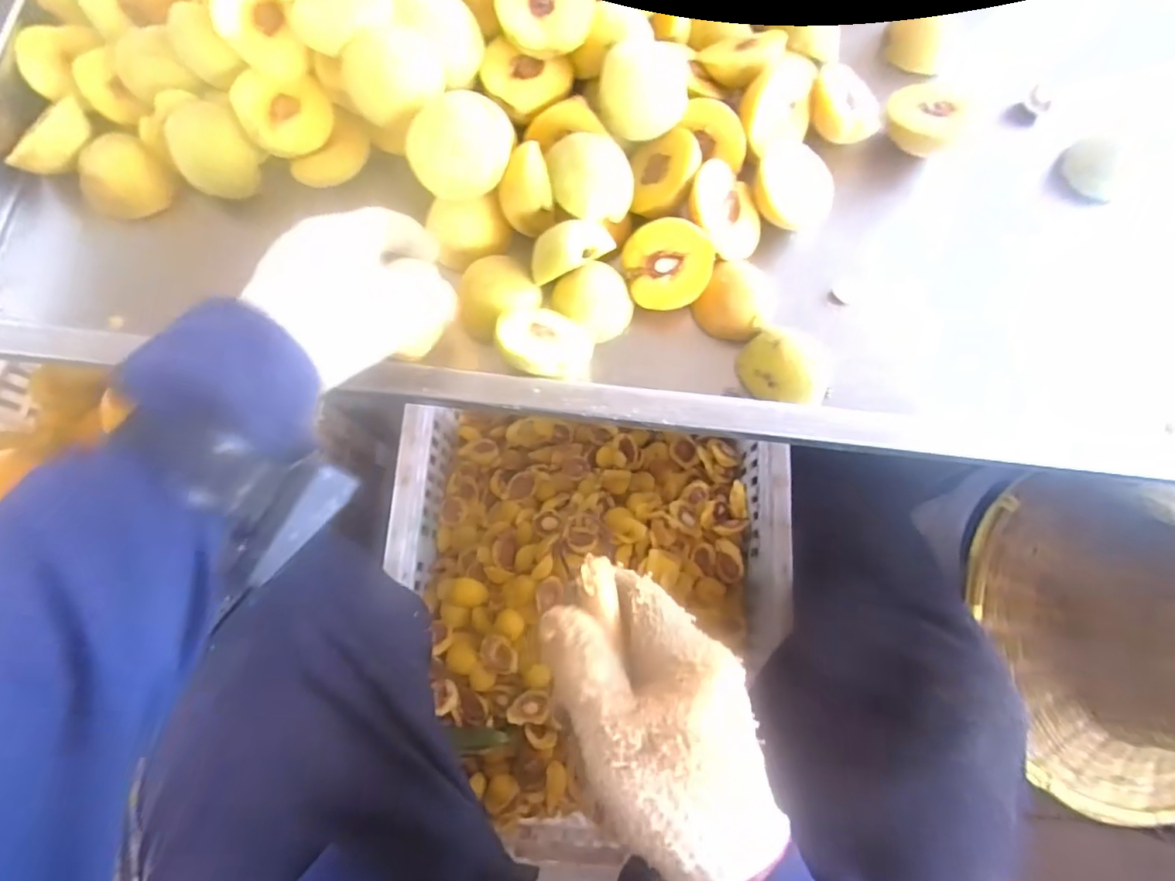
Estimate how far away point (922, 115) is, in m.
0.468
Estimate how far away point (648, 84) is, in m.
0.412
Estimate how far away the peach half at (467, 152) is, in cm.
41.4
